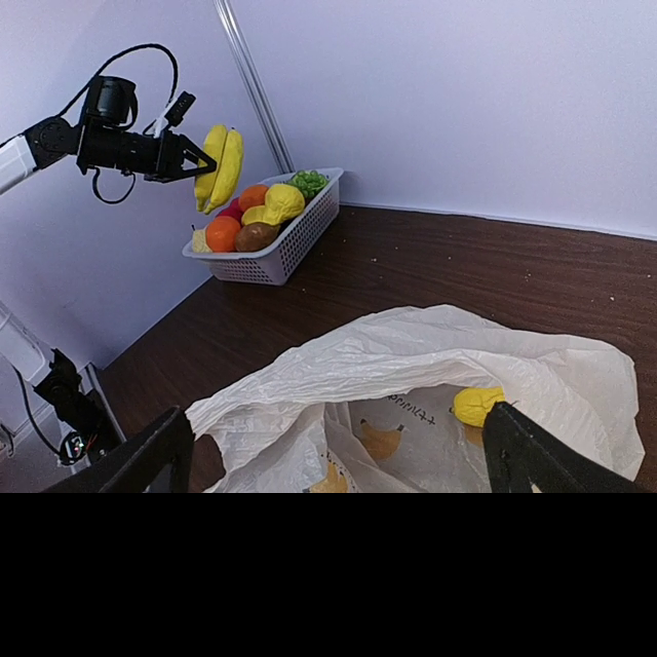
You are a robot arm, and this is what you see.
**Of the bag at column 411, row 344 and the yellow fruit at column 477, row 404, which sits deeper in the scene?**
The yellow fruit.

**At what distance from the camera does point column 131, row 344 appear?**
70.3 cm.

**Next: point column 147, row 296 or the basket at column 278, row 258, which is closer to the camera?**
The basket at column 278, row 258.

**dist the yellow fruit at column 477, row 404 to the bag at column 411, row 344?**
12.7 cm.

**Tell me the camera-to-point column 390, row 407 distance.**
37.7 cm.

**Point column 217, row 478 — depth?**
34.8 cm.

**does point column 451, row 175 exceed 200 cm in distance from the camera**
No.

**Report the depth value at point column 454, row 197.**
69.4 cm.

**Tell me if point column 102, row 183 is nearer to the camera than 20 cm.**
No.

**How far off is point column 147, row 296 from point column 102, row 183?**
27.8 cm.

